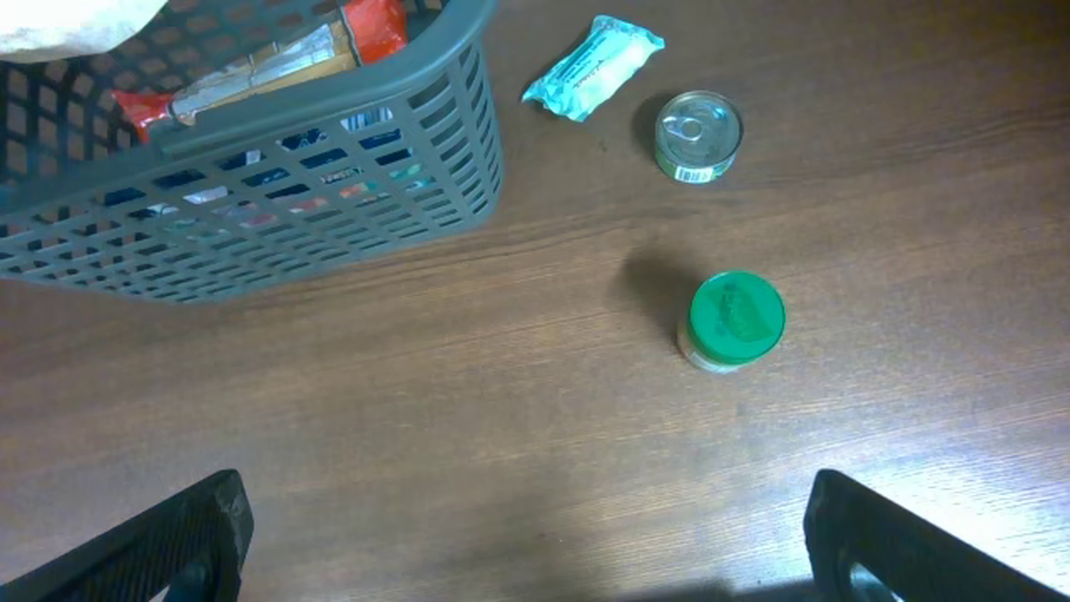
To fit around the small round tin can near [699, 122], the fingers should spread 0.073 metres.
